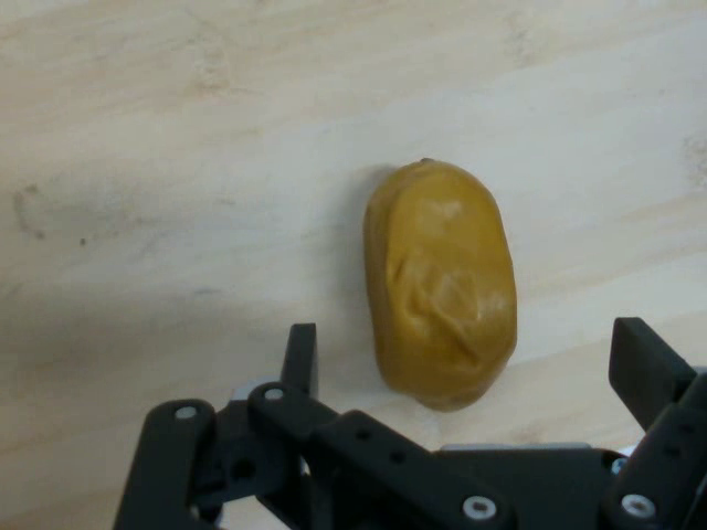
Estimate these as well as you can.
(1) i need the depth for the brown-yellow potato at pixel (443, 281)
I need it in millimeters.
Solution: 204 millimeters
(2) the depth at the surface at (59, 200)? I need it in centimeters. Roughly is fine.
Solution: 24 centimeters
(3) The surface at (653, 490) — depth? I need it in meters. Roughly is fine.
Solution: 0.10 meters
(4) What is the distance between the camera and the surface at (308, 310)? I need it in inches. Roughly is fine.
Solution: 10 inches
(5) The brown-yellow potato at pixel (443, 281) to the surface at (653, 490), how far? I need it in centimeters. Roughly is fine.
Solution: 11 centimeters
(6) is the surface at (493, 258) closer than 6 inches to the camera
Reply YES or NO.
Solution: NO
